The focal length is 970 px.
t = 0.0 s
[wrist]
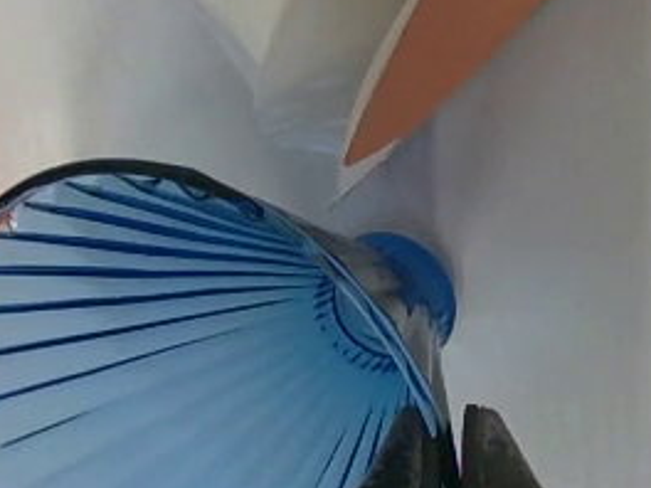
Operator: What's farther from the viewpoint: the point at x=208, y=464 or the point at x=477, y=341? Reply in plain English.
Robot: Given the point at x=208, y=464 and the point at x=477, y=341, the farther one from the lens is the point at x=477, y=341.
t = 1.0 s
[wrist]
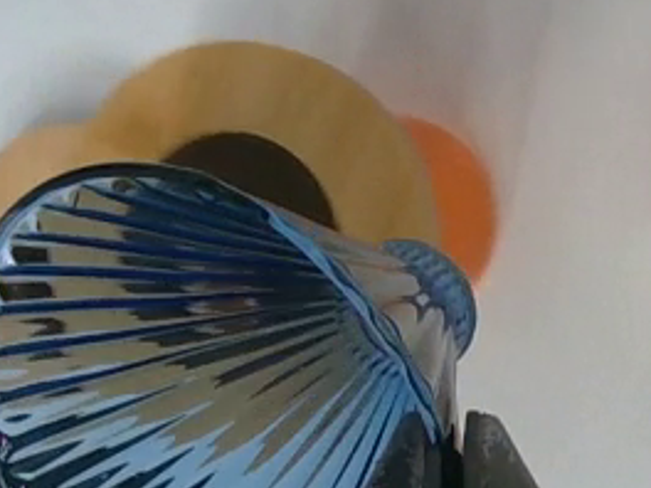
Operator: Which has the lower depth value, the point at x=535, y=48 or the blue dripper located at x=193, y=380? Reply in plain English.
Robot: Looking at the point at x=535, y=48 and the blue dripper located at x=193, y=380, what sits nearer the lens is the blue dripper located at x=193, y=380.
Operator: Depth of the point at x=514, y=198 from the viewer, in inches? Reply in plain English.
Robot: Relative to the camera, the point at x=514, y=198 sits at a depth of 15.5 inches.
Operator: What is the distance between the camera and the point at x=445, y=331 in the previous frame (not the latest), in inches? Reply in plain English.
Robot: The camera sees the point at x=445, y=331 in the previous frame (not the latest) at a depth of 8.2 inches.
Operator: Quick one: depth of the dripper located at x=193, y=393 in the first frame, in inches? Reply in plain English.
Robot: The z-distance from the camera to the dripper located at x=193, y=393 in the first frame is 7.3 inches.
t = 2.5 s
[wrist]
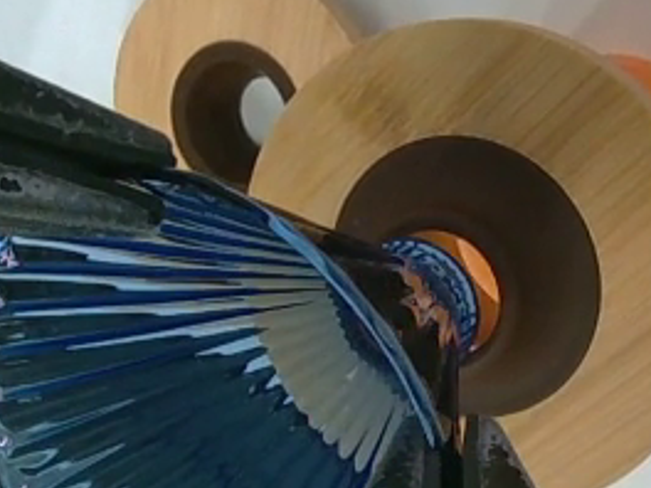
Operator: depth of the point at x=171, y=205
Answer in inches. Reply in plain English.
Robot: Along the camera's viewing axis, the point at x=171, y=205 is 6.4 inches out.
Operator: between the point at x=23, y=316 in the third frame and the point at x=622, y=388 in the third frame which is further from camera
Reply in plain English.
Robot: Looking at the point at x=23, y=316 in the third frame and the point at x=622, y=388 in the third frame, the one further back is the point at x=622, y=388 in the third frame.
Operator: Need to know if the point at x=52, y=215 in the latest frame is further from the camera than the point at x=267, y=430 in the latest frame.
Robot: no
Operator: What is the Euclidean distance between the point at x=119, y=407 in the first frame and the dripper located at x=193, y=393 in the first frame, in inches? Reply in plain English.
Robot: The vector from the point at x=119, y=407 in the first frame to the dripper located at x=193, y=393 in the first frame has a length of 0.5 inches.
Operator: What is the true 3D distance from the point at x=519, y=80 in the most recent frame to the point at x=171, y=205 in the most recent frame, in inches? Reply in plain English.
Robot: The point at x=519, y=80 in the most recent frame and the point at x=171, y=205 in the most recent frame sit about 3.4 inches from each other.
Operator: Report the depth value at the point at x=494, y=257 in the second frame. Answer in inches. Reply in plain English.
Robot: As far as I can tell, the point at x=494, y=257 in the second frame is 15.7 inches from the camera.
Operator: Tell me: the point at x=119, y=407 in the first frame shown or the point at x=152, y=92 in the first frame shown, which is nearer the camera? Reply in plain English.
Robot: When the point at x=119, y=407 in the first frame shown and the point at x=152, y=92 in the first frame shown are compared by distance to the camera, the closer is the point at x=119, y=407 in the first frame shown.
